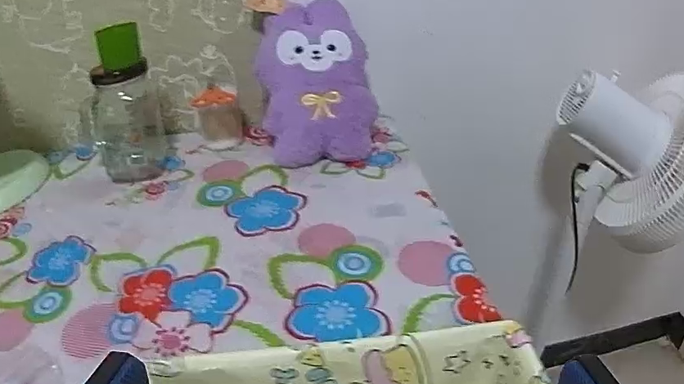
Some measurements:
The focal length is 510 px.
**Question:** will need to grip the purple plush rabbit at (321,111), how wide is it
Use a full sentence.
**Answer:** The real width of the purple plush rabbit at (321,111) is roughly 12 cm.

